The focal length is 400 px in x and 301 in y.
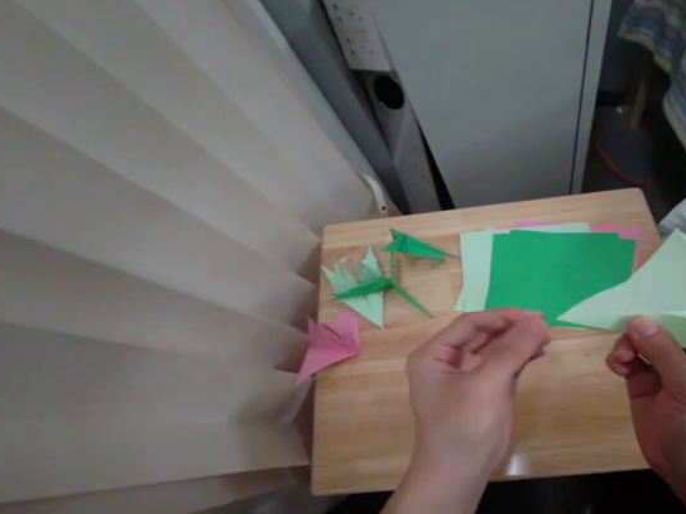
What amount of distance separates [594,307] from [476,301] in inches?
9.02

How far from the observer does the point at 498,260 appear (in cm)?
43.8

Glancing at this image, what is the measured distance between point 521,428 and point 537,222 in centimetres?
30.8

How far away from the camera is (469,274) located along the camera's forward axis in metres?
0.442

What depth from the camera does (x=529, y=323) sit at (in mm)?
187

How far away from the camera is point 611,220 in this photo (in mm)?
409

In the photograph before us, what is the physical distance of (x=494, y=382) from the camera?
18.1 centimetres

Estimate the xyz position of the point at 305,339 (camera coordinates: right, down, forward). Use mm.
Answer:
(-43, 122, 485)

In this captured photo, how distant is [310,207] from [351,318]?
193 millimetres

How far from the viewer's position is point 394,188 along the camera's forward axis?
942 millimetres

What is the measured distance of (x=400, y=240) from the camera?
465 mm

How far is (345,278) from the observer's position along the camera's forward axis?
1.580 feet

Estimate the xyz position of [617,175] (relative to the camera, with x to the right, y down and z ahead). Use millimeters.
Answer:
(651, -291, 897)

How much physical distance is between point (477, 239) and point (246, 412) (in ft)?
1.081

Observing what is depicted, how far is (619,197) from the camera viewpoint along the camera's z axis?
1.402 ft

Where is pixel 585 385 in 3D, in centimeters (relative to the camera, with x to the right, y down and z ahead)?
(22.0, 15.9, 31.8)
